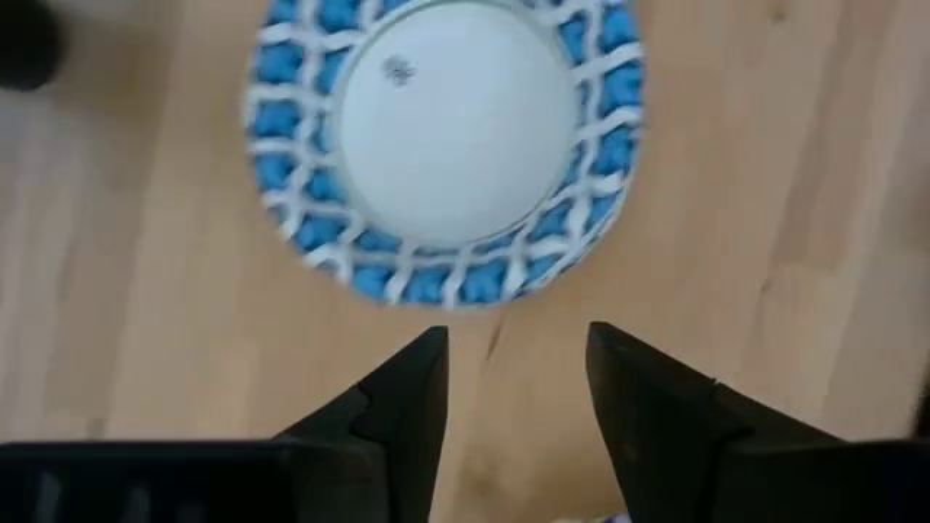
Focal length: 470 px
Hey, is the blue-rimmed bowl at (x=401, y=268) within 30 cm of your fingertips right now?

yes

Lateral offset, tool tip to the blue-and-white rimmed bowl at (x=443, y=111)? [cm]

left: 2.5

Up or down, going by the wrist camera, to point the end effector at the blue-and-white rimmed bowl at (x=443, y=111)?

up

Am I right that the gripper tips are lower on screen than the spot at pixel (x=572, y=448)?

no

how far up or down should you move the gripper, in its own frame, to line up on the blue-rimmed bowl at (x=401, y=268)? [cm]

down: 2.4

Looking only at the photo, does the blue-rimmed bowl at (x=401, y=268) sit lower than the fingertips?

no

